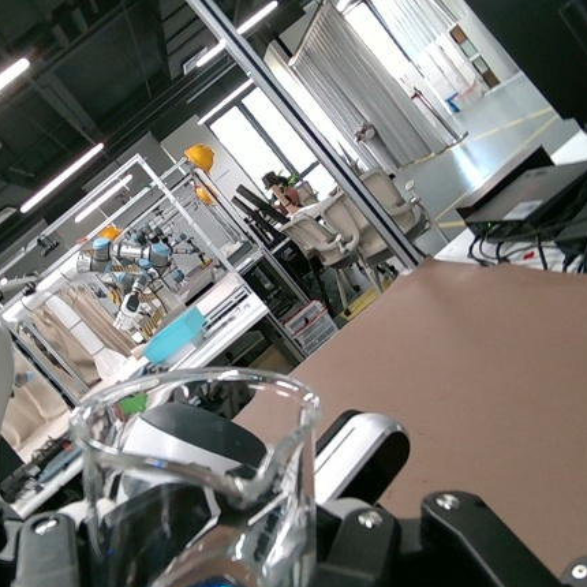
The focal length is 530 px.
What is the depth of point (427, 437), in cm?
69.3
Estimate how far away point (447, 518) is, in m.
0.10
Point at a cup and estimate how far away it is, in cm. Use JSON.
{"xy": [175, 498], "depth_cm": 9.3}
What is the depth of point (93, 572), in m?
0.10
